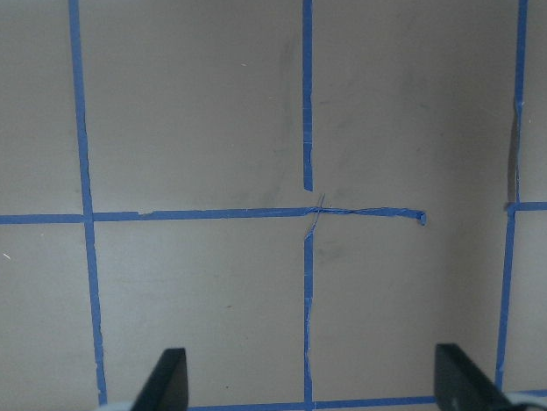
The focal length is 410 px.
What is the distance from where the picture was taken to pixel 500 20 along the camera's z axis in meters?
0.436

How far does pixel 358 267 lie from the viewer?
1.543 feet

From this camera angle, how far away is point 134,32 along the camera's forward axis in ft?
1.390

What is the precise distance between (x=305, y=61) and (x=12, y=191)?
0.346m

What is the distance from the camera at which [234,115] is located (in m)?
0.440

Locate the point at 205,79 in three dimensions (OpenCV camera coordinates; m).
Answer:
(-0.072, -0.133, 0.433)

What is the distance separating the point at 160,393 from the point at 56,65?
416 millimetres

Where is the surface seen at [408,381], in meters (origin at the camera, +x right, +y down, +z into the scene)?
(0.166, 0.215, 0.494)

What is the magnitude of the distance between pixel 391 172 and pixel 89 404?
0.445m

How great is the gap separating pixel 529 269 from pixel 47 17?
602 mm

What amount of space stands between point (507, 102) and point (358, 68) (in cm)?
17.1

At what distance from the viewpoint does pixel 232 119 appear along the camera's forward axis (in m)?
0.440

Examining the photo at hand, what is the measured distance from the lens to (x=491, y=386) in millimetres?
114

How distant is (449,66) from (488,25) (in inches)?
2.35

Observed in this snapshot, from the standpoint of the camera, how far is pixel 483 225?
1.538 feet

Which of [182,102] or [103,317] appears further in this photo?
[103,317]

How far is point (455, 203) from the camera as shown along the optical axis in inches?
18.24

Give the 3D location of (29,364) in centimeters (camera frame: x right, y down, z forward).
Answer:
(-28.4, 18.5, 47.2)

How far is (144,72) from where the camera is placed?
430 millimetres

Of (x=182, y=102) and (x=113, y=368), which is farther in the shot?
(x=113, y=368)

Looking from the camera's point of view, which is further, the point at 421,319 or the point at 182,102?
the point at 421,319
